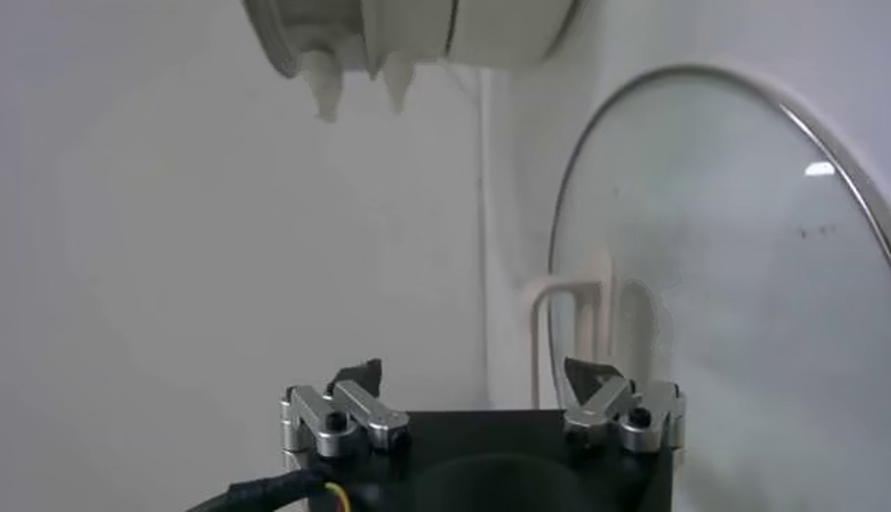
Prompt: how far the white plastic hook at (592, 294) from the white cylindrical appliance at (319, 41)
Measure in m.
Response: 0.254 m

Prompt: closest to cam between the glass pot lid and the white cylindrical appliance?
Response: The glass pot lid

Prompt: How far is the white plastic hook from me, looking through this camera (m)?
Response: 0.314 m

